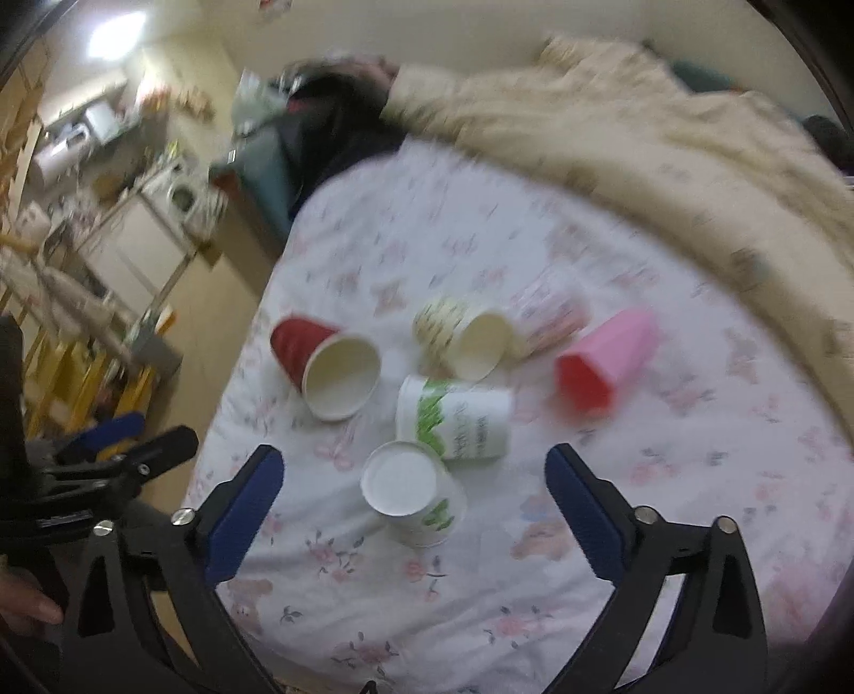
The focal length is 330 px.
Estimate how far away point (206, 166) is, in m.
2.143
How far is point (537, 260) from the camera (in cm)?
38.1
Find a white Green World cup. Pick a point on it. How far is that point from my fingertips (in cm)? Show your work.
Where the fingertips would meet: at (416, 445), depth ≈ 12.9 cm
White Green World cup: at (464, 420), depth ≈ 22.7 cm
Ahead = object depth - fingertip depth = 22.7 - 12.9 = 9.8 cm
Right of the fingertips ≈ 3.4 cm
Down from the fingertips ≈ 0.9 cm
Distance = √(ahead² + right² + down²) = √(9.8² + 3.4² + 0.9²) = 10.4 cm
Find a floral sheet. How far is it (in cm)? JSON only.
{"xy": [327, 622], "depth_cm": 18.7}
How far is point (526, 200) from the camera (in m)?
0.463
